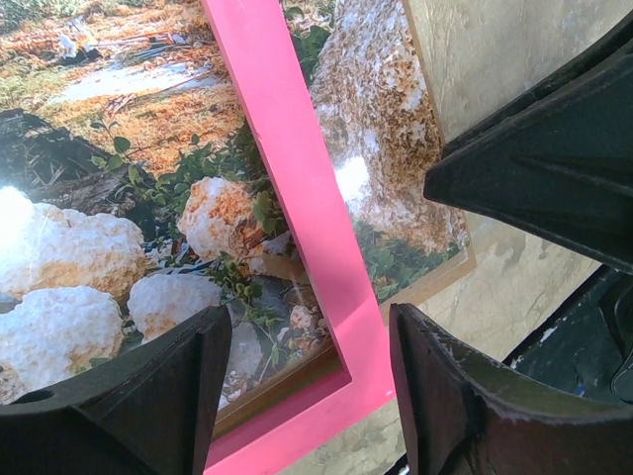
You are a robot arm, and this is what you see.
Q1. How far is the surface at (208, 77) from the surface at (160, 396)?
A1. 4.0 inches

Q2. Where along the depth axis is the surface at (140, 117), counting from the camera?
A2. 5.5 inches

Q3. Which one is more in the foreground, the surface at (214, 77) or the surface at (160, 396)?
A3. the surface at (160, 396)

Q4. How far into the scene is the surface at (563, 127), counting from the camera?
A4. 4.9 inches

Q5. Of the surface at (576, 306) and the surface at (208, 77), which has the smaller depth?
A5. the surface at (208, 77)

